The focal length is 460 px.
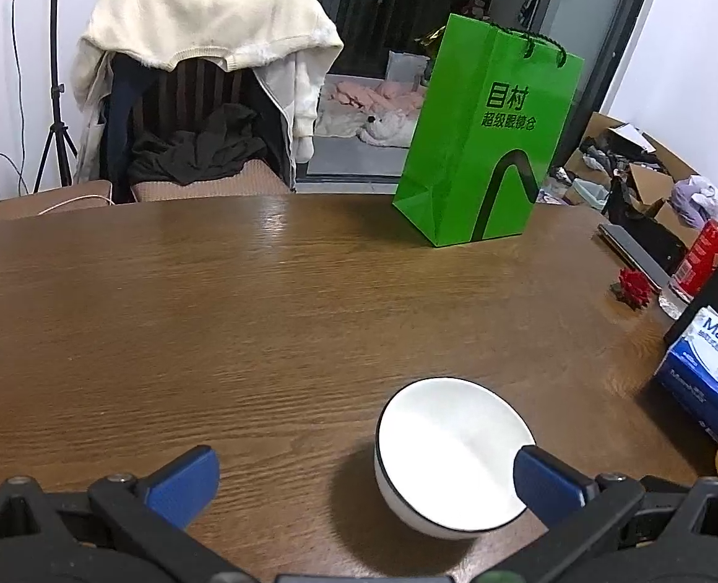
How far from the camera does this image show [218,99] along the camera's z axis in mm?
1146

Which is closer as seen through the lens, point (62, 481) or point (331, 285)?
point (62, 481)

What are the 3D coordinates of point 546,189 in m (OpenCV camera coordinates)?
(0.963, -0.544, 2.234)

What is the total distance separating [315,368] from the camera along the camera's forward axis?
388 mm

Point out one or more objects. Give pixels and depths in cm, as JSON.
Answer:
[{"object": "wooden table", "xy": [154, 326], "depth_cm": 38.5}, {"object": "white bowl", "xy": [448, 456], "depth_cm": 32.6}]

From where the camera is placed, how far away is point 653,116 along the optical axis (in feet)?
7.48

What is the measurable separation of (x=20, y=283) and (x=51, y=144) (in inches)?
50.88

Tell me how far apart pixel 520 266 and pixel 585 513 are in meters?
0.54

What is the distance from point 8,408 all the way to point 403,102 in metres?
3.35

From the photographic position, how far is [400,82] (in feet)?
11.59

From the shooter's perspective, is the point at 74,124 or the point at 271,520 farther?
the point at 74,124

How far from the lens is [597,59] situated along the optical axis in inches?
85.74

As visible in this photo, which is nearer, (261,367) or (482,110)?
(261,367)

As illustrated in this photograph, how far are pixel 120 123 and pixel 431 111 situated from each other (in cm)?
88.5

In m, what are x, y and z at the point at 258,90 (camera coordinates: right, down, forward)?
(-0.271, -0.549, 1.156)

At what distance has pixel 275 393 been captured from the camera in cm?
36.0

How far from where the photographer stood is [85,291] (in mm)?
396

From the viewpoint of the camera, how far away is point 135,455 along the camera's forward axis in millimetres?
290
